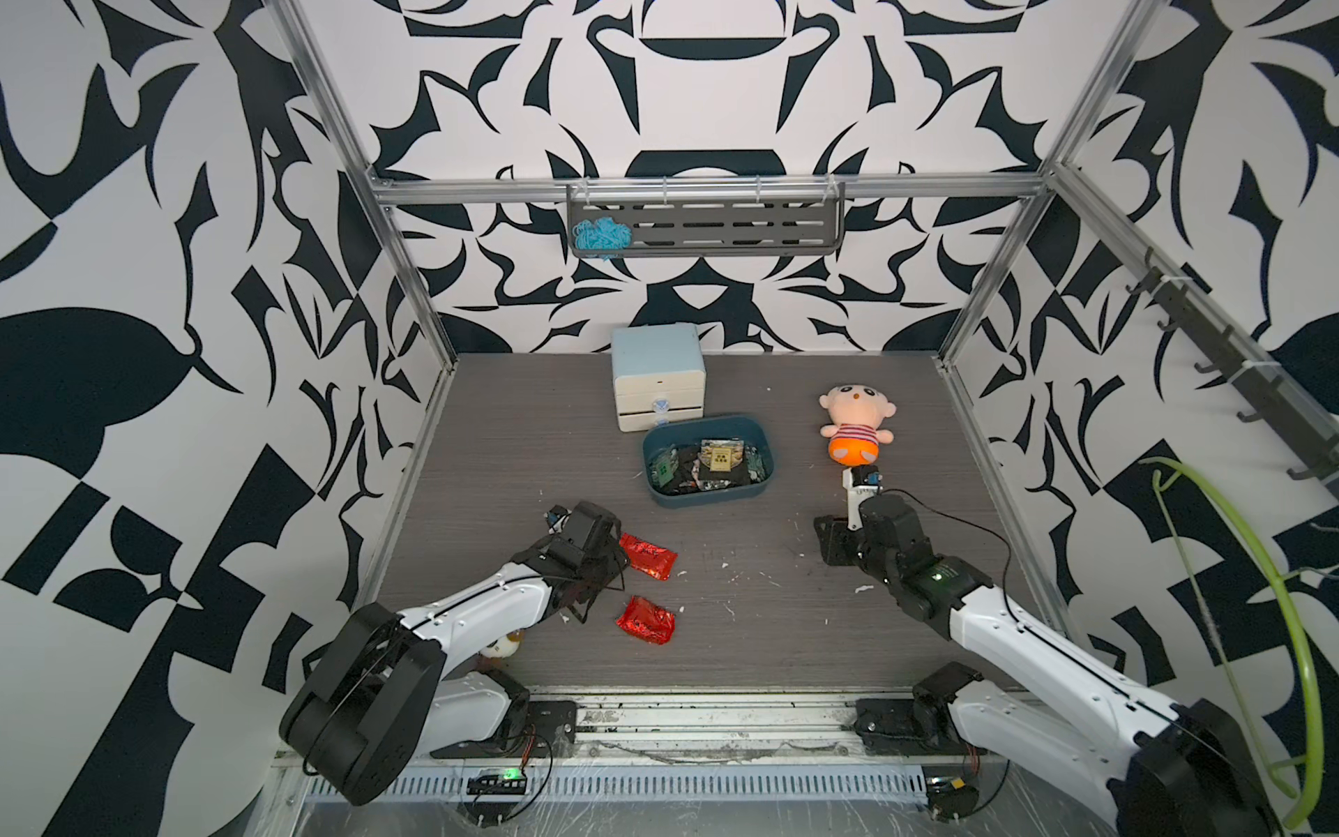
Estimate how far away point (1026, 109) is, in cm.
85.8
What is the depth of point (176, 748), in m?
0.585
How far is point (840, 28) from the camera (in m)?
0.770
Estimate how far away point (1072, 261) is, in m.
0.891
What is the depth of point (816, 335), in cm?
123.0
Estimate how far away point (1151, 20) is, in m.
0.738
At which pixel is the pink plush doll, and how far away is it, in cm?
(856, 434), 101.1 cm
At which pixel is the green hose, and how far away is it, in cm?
(1160, 479), 71.9 cm
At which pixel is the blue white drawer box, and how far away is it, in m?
(660, 373), 0.984 m
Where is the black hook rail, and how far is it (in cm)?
(1295, 423), 54.8 cm
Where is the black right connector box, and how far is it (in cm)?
(950, 798), 72.5 cm
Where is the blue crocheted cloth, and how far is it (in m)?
(604, 236), 0.925 m
